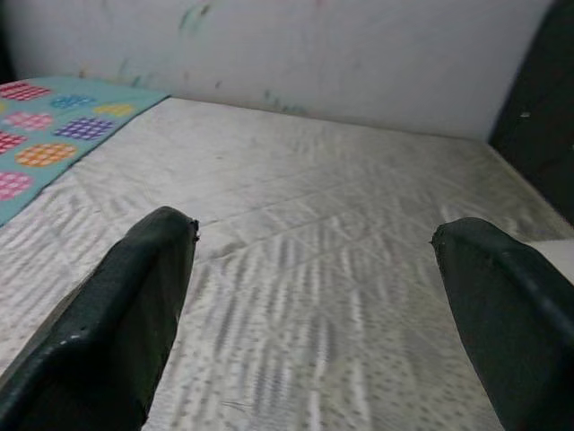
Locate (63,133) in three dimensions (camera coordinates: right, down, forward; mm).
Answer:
(-612, -212, 995)

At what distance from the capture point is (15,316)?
51.6 cm

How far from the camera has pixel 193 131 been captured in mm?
1112

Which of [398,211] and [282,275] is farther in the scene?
[398,211]

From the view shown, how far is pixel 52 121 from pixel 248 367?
0.950m

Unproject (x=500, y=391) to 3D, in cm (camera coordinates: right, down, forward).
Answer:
(4.4, 3.7, 7.5)

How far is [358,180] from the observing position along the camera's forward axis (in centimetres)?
98.5

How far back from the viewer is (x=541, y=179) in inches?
40.55

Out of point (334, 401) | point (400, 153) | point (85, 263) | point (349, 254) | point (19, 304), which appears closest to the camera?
point (334, 401)

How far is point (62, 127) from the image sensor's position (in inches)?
40.08

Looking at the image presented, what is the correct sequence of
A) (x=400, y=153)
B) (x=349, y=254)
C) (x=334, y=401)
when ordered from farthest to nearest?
(x=400, y=153) → (x=349, y=254) → (x=334, y=401)

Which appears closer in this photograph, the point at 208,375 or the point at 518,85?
the point at 208,375

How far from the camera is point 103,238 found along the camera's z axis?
67.1 centimetres

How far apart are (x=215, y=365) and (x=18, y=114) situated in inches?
39.36

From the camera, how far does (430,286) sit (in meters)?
0.669

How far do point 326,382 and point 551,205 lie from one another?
0.847 m

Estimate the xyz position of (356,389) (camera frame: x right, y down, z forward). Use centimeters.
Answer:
(9.1, 23.5, 48.4)

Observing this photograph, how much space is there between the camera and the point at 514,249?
0.247 ft

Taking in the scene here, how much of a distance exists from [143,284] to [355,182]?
92.9 cm

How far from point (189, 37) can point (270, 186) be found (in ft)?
2.361

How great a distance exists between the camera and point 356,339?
54.9cm

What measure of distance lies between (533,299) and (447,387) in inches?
20.66

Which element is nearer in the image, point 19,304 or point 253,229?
point 19,304
